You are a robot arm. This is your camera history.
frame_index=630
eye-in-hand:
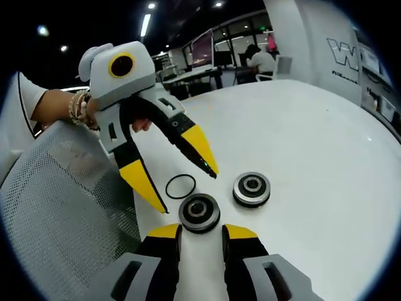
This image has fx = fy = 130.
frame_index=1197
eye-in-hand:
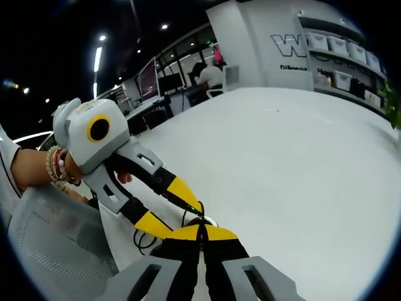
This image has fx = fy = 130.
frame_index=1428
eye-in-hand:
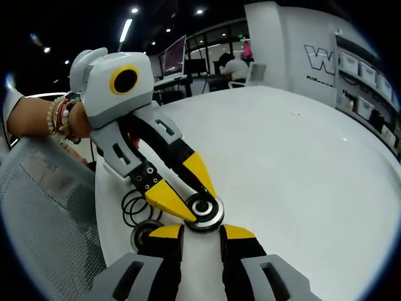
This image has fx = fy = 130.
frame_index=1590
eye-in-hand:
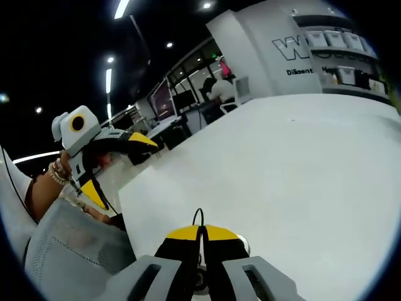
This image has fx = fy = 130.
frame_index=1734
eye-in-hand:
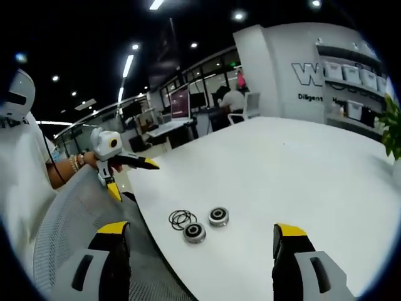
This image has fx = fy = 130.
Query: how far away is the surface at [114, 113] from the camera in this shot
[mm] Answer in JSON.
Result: {"result_mm": 4230}
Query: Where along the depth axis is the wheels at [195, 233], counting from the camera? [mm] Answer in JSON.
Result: {"result_mm": 212}
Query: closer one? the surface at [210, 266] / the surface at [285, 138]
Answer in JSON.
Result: {"result": "surface at [210, 266]"}
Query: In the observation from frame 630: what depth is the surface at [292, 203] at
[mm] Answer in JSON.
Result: {"result_mm": 122}
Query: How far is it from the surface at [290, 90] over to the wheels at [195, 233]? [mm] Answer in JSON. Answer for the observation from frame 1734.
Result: {"result_mm": 2615}
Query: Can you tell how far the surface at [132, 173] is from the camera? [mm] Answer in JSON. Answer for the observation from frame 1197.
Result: {"result_mm": 151}
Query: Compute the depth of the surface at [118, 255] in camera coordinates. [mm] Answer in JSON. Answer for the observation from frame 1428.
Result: {"result_mm": 95}
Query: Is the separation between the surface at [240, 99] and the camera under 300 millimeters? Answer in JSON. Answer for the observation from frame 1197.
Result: {"result": false}
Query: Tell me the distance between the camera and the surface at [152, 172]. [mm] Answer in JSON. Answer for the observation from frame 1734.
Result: {"result_mm": 510}
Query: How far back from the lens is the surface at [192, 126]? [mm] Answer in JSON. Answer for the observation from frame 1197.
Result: {"result_mm": 461}
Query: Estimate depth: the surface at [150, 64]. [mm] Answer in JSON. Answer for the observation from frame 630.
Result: {"result_mm": 109}
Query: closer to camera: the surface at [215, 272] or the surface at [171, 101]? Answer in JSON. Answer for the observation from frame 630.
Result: {"result": "surface at [215, 272]"}
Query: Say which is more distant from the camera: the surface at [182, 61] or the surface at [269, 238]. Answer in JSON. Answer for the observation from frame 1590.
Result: {"result": "surface at [182, 61]"}
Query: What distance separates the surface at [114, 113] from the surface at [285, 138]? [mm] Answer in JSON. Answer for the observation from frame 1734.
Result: {"result_mm": 5636}
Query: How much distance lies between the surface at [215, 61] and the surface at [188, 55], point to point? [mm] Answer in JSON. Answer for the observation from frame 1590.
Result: {"result_mm": 943}
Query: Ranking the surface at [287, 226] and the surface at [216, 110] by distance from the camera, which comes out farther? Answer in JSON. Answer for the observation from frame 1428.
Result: {"result": "surface at [216, 110]"}
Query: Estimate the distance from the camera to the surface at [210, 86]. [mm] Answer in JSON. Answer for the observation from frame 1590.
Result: {"result_mm": 2011}
